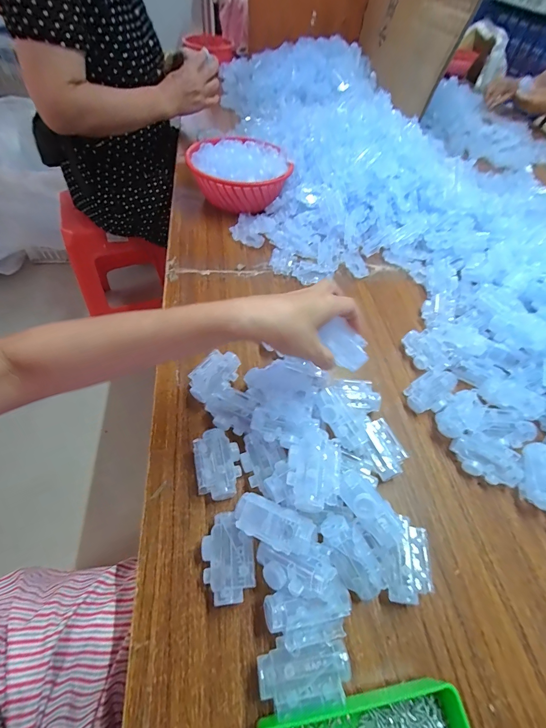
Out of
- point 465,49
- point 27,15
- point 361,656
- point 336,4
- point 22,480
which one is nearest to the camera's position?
point 361,656

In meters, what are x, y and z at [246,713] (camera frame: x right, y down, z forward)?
(-0.020, 0.266, 0.242)

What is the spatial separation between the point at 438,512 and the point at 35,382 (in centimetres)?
41.8

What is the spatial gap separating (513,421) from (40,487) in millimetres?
1127

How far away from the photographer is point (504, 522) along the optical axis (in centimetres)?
33.9

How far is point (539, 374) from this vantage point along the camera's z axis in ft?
1.380

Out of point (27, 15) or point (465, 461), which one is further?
point (27, 15)

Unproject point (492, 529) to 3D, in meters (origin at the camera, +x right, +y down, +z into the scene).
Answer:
(0.231, 0.175, 0.334)

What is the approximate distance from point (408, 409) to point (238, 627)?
0.296m

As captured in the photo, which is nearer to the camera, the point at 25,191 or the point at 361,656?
the point at 361,656

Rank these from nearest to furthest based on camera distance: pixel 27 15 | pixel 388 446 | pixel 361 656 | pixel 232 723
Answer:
pixel 232 723
pixel 361 656
pixel 388 446
pixel 27 15

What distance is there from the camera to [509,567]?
316 millimetres

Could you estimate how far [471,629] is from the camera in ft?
0.934

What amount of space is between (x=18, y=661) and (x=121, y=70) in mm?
970

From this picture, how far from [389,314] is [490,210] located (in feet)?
1.064

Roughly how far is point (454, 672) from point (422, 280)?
504mm

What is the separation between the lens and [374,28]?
39.41 inches

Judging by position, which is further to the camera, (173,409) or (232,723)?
(173,409)

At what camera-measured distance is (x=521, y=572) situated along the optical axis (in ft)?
1.028

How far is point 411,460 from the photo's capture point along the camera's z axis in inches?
14.55

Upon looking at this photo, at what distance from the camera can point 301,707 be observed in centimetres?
22.6

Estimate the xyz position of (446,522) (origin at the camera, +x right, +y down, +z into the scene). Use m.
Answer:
(0.181, 0.166, 0.332)

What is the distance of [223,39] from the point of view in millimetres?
1100
